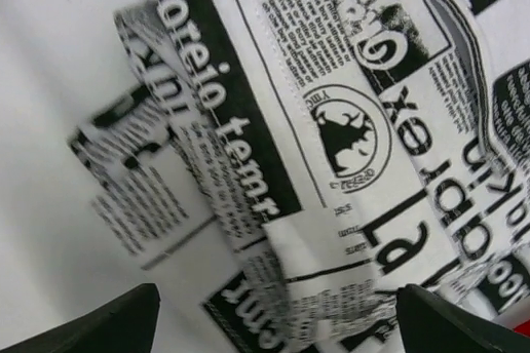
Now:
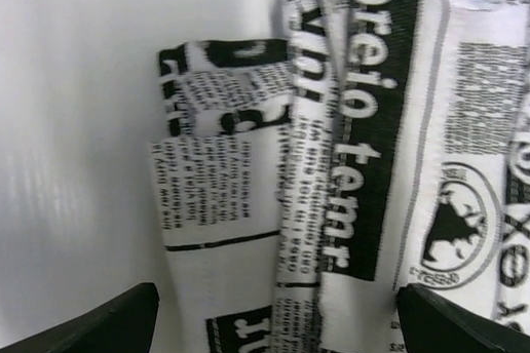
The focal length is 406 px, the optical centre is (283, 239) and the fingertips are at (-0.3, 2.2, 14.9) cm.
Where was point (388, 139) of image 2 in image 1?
[248, 104]
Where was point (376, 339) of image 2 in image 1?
[331, 251]
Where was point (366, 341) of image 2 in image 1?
[323, 257]
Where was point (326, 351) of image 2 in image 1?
[291, 279]
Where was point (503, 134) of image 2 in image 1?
[340, 46]
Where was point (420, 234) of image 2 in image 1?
[320, 156]
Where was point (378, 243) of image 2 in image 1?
[289, 181]
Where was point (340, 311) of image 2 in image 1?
[289, 245]
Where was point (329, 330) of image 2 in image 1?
[287, 263]
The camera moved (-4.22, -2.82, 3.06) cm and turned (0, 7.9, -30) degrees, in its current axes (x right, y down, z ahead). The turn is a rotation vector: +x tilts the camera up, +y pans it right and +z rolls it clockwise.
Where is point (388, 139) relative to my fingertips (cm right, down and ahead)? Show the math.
Same point in image 1: (248, 104)
Lens distortion: small
With the camera's turn undone = (248, 104) rotated by (0, -7.9, 30) degrees = (267, 89)
Shift in x = 267 - 388 = -121 px
Pixels from centre = 267 - 283 = -16 px
Depth = (focal length × move right - pixels from centre × move ahead) / shift = (406 × (-4.22) - (-16) × 3.06) / (-121) = (-1713.32 - (-48.96)) / (-121) = -1664.36 / (-121) = 13.8 cm
Right of the camera = (x - centre x) × depth / focal length = (388 - 283) × 13.8 / 406 = 3.6 cm
Down from the camera = (y - centre y) × depth / focal length = (139 - 239) × 13.8 / 406 = -3.4 cm
Offset = (right, down, depth) - fingertips = (3.6, -3.4, 13.8) - (-0.3, 2.2, 14.9) = (3.9, -5.6, -1.1) cm
Between the fingers? no
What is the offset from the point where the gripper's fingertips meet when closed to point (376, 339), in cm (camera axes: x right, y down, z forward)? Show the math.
Same point in image 1: (331, 251)
Lens distortion: small
With the camera's turn undone = (331, 251) rotated by (0, -7.9, 30) degrees = (265, 259)
Shift in x = 265 - 376 = -111 px
Pixels from centre = 265 - 283 = -18 px
Depth = (focal length × move right - pixels from centre × move ahead) / shift = (406 × (-4.22) - (-18) × 3.06) / (-111) = (-1713.32 - (-55.08)) / (-111) = -1658.24 / (-111) = 14.9 cm
Right of the camera = (x - centre x) × depth / focal length = (376 - 283) × 14.9 / 406 = 3.4 cm
Down from the camera = (y - centre y) × depth / focal length = (339 - 239) × 14.9 / 406 = 3.7 cm
Offset = (right, down, depth) - fingertips = (3.4, 3.7, 14.9) - (-0.3, 2.2, 14.9) = (3.7, 1.5, 0.0) cm
Between the fingers? maybe
